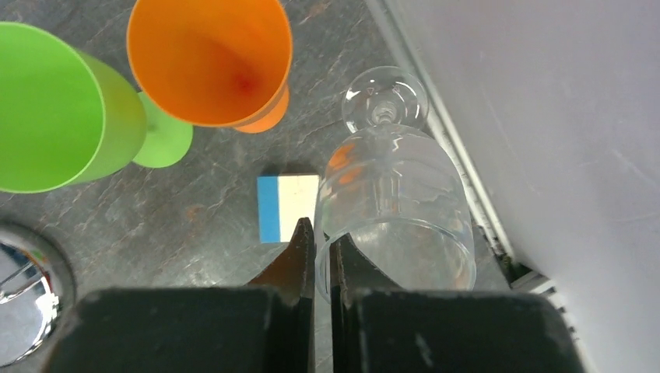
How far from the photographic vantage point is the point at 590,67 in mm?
206

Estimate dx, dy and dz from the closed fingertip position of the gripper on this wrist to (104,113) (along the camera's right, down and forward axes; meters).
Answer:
(-0.111, -0.054, 0.018)

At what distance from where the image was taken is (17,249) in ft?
1.017

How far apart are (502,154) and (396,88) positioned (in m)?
0.161

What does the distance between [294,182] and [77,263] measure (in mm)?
236

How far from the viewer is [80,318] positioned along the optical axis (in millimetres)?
33

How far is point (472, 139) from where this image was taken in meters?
0.388

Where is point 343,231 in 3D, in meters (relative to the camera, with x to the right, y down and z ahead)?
(0.006, 0.016, 0.123)

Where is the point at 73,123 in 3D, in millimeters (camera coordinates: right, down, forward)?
(-182, -46, 238)

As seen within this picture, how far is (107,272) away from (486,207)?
43.9cm

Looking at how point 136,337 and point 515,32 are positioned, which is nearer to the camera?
point 136,337

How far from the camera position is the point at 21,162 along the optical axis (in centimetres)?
19.0

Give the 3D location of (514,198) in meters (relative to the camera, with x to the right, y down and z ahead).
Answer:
(0.207, 0.012, 0.372)

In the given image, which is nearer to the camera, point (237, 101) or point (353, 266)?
point (353, 266)

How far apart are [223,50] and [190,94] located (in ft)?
0.186

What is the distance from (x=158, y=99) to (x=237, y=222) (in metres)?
0.192

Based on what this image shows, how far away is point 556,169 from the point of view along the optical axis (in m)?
0.283

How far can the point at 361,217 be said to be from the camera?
0.411 feet

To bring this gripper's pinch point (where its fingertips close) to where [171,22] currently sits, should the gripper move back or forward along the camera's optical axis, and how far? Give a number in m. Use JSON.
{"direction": "forward", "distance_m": 0.040}

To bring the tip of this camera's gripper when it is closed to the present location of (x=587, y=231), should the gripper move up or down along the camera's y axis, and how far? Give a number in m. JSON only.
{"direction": "down", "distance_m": 0.022}

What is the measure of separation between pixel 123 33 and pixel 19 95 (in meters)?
0.143

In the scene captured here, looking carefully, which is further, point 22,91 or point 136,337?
point 22,91

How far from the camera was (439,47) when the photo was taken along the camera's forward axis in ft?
1.139

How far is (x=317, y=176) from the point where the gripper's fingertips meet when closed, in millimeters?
174

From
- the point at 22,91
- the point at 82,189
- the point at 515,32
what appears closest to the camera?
the point at 22,91

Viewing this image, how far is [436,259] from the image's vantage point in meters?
0.141

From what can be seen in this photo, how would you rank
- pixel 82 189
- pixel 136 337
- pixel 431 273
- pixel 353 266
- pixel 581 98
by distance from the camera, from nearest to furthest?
pixel 136 337
pixel 353 266
pixel 431 273
pixel 581 98
pixel 82 189
